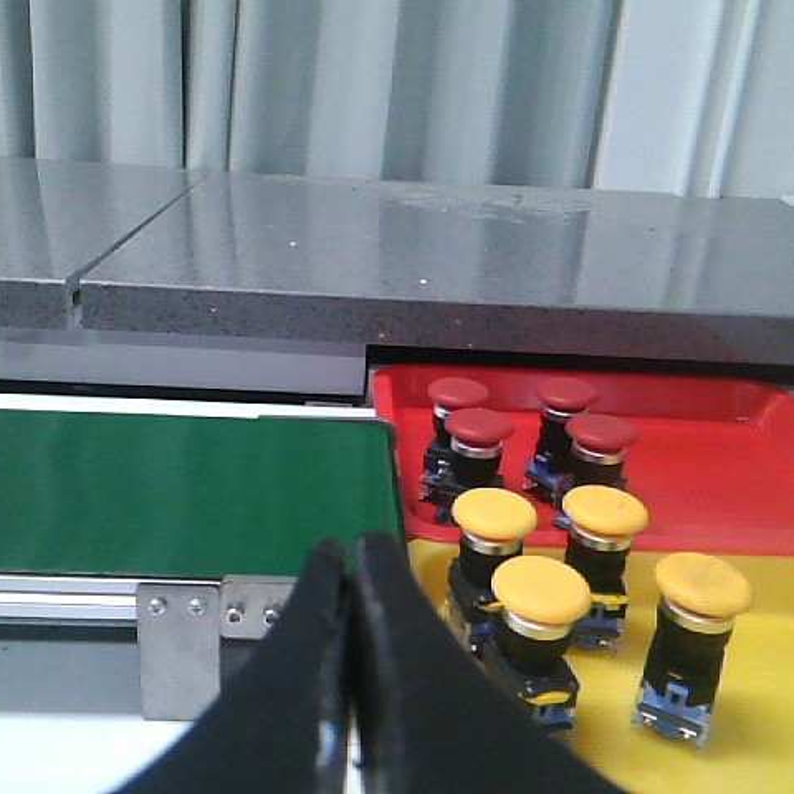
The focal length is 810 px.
Let me know whether the yellow button near 493,513 exceeds 2 centimetres in width. (yes/no) yes
Looking at this photo, what's the depth of the red tray near 736,467 (cm)? The estimated depth of the red tray near 736,467 from the camera is 58.1 centimetres.
depth from camera for the yellow button near 493,513
(in cm) Seen from the camera, the yellow button near 493,513 lies at a depth of 36.7 centimetres.
